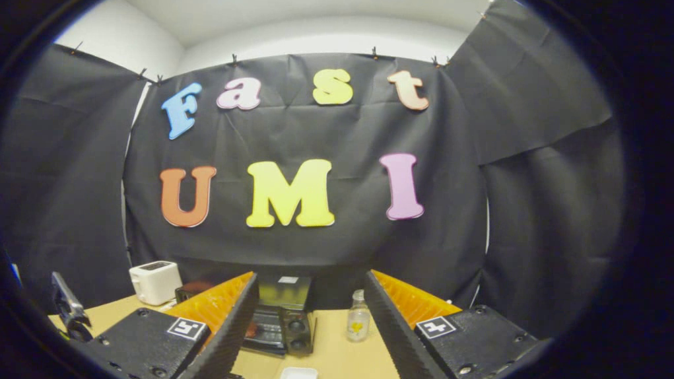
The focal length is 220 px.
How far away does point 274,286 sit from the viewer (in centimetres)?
51.1

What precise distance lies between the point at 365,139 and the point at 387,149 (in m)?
0.11

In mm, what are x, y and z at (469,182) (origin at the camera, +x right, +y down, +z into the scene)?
(638, -39, 876)

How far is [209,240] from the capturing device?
75.2 centimetres

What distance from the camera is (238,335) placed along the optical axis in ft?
0.25

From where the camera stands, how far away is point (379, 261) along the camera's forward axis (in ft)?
2.67

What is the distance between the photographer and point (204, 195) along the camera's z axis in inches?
31.01

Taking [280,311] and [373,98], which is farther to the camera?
[373,98]

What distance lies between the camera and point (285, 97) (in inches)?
37.37

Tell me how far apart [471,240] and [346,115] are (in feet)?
2.91

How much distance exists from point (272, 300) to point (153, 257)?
0.81 metres

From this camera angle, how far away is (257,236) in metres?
0.79

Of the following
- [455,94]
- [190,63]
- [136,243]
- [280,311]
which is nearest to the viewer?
[280,311]

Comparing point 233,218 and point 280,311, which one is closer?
point 280,311

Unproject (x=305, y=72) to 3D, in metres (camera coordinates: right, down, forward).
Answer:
(-0.149, -0.725, 0.992)

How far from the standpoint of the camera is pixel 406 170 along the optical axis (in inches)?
35.26

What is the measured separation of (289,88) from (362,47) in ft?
2.43
